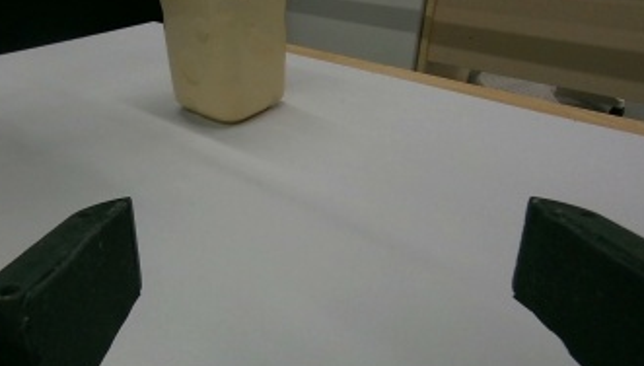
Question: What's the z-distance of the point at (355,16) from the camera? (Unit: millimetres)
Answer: The camera is 1595 millimetres from the point at (355,16).

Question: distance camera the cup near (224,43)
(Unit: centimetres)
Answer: That's 31.2 centimetres.

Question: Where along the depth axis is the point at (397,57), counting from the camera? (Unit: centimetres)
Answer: Roughly 157.4 centimetres from the viewpoint.

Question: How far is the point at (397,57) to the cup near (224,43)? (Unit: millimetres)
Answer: Around 1356 millimetres.

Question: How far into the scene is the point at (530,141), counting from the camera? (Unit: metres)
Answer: That's 0.350 metres.

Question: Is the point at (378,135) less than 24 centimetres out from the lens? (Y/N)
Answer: N

